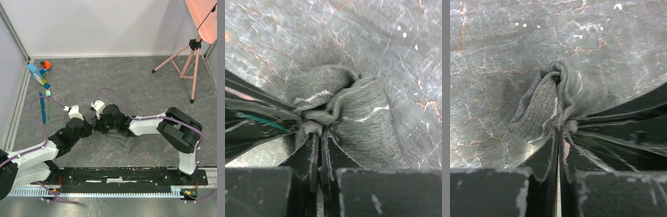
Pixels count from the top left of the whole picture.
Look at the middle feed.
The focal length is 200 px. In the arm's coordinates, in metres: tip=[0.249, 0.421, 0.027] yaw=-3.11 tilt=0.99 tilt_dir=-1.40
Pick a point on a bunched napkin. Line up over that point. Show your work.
Bunched napkin: at (367, 123)
Going straight down, the gripper lands at: (325, 131)
Error right in the picture ≈ 0.034 m
Error up in the picture ≈ 0.006 m
Picture right, in the arm's axes = (cos(yaw), sin(yaw)) = (cos(-3.11), sin(-3.11)) = (-1.000, -0.032)
Picture up, in the arm's axes = (-sin(yaw), cos(yaw)) = (0.032, -1.000)
Move = error right × picture right + error up × picture up = 0.034 × (-1.000, -0.032) + 0.006 × (0.032, -1.000) = (-0.034, -0.007) m
New position = tip + move = (0.249, 0.421) + (-0.034, -0.007) = (0.215, 0.414) m
Length of the move = √((-0.034)² + (-0.007)²) = 0.035 m
Lined up before the move (within 0.02 m)? 0.035 ≥ 0.02, so no
